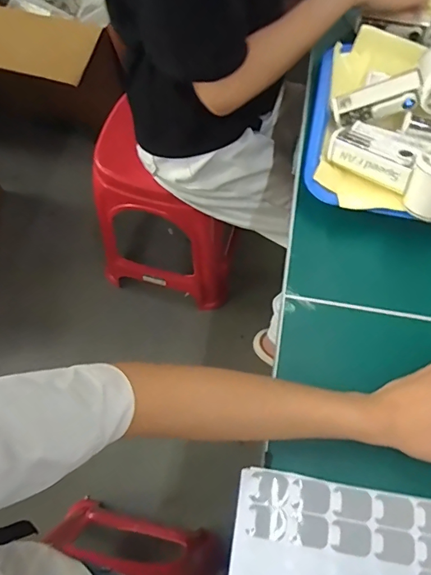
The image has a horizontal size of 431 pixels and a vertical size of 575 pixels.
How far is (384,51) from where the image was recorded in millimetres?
586

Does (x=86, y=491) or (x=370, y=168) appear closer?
(x=370, y=168)

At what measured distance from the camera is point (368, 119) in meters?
0.536

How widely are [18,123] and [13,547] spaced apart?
123.0 centimetres

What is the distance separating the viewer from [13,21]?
45.10 inches

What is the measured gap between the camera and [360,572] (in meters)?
0.369

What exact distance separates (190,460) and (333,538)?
0.762 meters

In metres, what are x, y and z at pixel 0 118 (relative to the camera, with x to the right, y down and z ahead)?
(-0.647, -0.508, 1.357)

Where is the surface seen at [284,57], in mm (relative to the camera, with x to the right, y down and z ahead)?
(88, -294, 562)

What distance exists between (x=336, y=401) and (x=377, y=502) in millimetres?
100

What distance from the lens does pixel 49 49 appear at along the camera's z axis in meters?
1.179

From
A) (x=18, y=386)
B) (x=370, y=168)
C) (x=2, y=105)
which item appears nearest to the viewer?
(x=18, y=386)

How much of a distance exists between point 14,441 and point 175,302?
0.985m

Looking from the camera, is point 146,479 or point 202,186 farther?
point 146,479

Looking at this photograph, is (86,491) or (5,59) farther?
(5,59)

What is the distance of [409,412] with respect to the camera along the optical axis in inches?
14.74

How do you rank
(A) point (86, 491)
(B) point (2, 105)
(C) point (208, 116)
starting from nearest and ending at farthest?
1. (C) point (208, 116)
2. (A) point (86, 491)
3. (B) point (2, 105)

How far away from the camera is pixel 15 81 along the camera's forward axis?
4.036 feet

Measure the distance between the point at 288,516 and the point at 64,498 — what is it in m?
0.849

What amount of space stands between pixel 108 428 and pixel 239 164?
1.753 ft

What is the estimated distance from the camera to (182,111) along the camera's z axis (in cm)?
67.7

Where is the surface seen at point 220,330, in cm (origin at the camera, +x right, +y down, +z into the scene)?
(1.6, 12.0, 123.5)

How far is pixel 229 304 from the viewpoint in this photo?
1.230m
